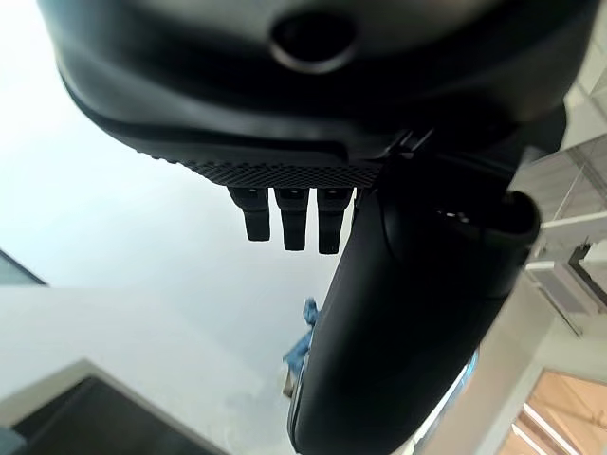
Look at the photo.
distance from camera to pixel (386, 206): 0.07 m
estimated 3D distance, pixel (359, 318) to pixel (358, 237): 0.02 m
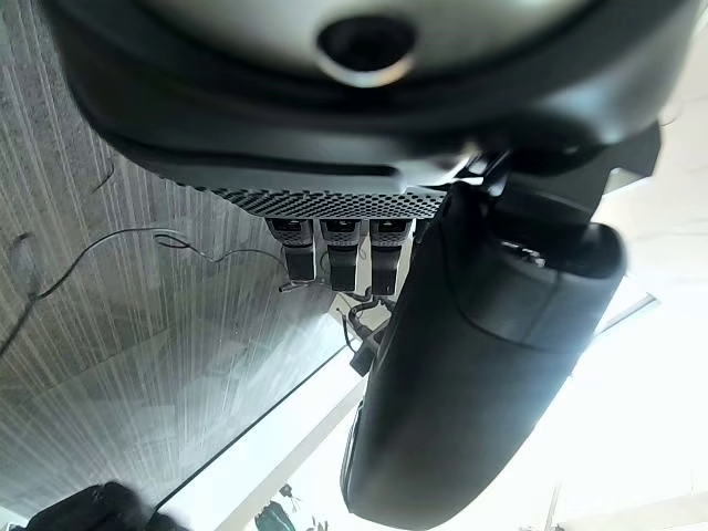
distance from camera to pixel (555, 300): 0.06 m
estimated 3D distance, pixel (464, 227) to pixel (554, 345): 0.03 m
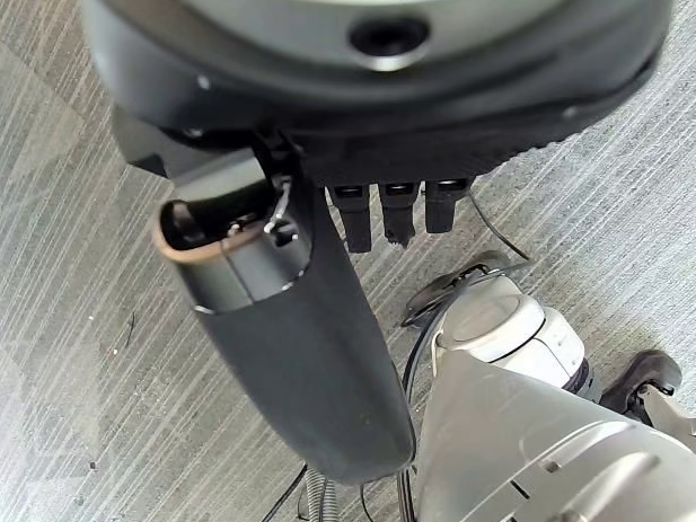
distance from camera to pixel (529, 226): 0.53 m
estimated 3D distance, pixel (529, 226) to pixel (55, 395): 1.11 m
